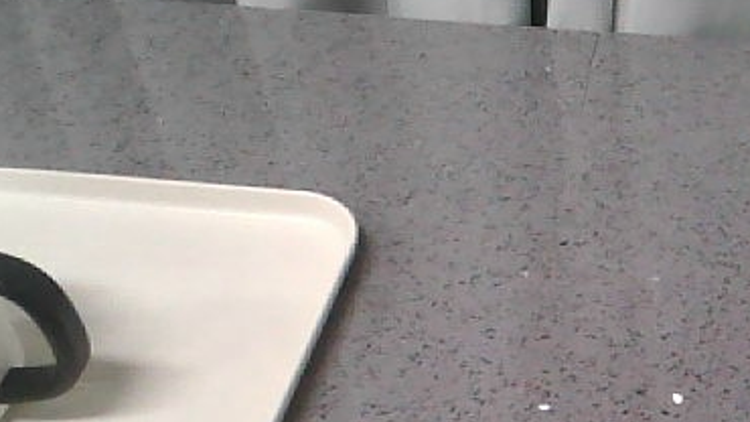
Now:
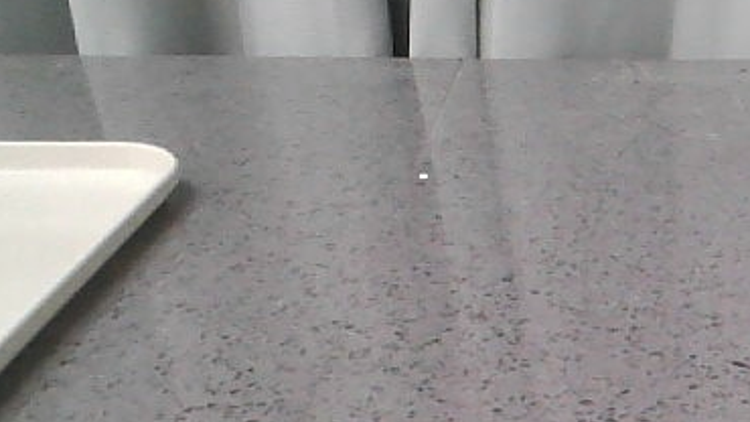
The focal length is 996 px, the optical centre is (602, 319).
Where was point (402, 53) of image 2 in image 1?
[540, 21]
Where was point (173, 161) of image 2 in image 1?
[350, 217]
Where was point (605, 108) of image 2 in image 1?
[734, 131]
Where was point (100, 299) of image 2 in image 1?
[306, 392]
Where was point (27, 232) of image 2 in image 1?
[236, 298]
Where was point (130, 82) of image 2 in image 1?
[291, 58]
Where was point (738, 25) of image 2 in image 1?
out of view
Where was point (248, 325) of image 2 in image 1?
out of view
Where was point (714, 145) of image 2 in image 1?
out of view
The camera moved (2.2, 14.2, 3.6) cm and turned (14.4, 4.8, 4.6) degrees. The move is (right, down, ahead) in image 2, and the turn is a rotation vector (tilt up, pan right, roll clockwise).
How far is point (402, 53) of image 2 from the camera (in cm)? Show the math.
Match in image 1: (540, 21)
Lens distortion: small
Corrected for the turn = (540, 21) rotated by (-14.4, -4.8, -4.6) degrees = (446, 287)
Shift in y = 287 - 53 = 234 px
Pixels from centre = 287 - 319 = -32 px
Depth = (focal length * move down - pixels from centre * move ahead) / shift = (996 * 14.2 - (-32) * 3.6) / 234 = (14143.2 - (-115.2)) / 234 = 14258.4 / 234 = 60.9 cm
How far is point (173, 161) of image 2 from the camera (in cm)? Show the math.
Match in image 1: (350, 217)
Lens distortion: small
Corrected for the turn = (350, 217) rotated by (-14.4, -4.8, -4.6) degrees = (259, 494)
Shift in y = 494 - 161 = 333 px
Pixels from centre = 494 - 319 = 175 px
Depth = (focal length * move down - pixels from centre * move ahead) / shift = (996 * 14.2 - 175 * 3.6) / 333 = (14143.2 - 630) / 333 = 13513.2 / 333 = 40.6 cm
